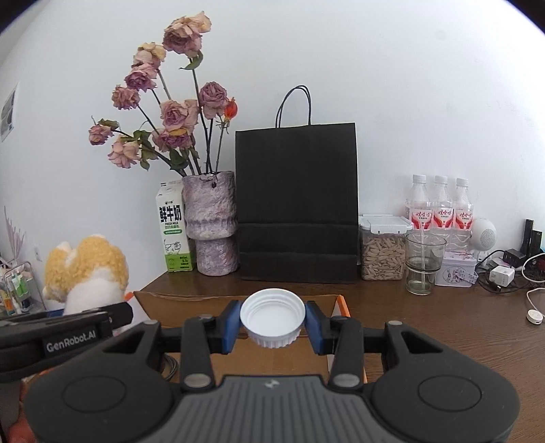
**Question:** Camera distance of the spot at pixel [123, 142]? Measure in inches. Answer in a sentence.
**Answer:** The range from the camera to the spot at pixel [123, 142] is 17 in.

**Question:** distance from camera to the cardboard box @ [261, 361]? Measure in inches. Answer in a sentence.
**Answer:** The distance between the camera and the cardboard box @ [261, 361] comes out to 12 in.

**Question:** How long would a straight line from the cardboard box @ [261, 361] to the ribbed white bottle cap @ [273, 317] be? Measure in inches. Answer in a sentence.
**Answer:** A string stretched from the cardboard box @ [261, 361] to the ribbed white bottle cap @ [273, 317] would measure 9 in.

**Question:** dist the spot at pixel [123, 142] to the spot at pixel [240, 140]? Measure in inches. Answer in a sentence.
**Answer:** The distance of the spot at pixel [123, 142] from the spot at pixel [240, 140] is about 10 in.

